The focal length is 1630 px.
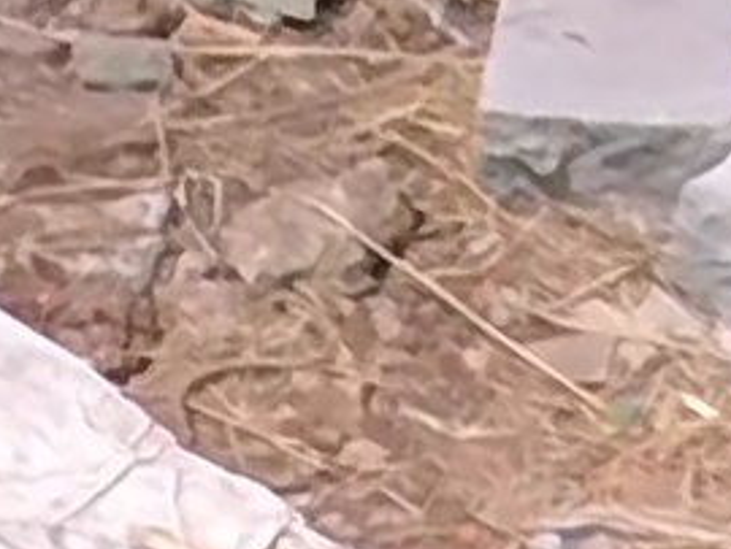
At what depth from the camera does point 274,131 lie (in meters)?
1.371

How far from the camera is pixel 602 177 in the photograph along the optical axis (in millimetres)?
1262

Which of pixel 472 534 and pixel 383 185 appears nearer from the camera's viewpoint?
pixel 472 534

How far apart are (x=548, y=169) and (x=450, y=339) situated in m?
0.193

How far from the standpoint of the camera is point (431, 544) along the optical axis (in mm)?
989

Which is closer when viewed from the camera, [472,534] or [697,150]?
[472,534]

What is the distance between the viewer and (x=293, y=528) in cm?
96.6

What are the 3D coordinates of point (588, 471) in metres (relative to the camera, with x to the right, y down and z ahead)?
(0.139, 0.124, 1.013)

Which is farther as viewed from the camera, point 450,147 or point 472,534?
point 450,147

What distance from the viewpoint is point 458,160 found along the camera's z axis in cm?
132.9

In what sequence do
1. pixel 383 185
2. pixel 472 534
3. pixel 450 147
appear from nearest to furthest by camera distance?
pixel 472 534
pixel 383 185
pixel 450 147

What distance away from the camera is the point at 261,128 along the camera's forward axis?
4.509ft

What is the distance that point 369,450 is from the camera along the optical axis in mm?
1064

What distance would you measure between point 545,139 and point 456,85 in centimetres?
20.3

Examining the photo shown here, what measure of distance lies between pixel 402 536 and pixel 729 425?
8.95 inches

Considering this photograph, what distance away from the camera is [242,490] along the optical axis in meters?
0.992

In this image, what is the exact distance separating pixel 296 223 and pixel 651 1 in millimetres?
404

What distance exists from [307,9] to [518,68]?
0.333 metres

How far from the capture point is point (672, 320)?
1.143 m

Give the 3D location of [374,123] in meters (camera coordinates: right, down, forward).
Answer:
(0.009, -0.128, 1.384)

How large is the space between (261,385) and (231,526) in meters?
0.161

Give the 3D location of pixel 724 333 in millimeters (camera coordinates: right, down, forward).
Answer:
(252, 42, 1132)

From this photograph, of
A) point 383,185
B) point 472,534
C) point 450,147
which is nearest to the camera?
point 472,534
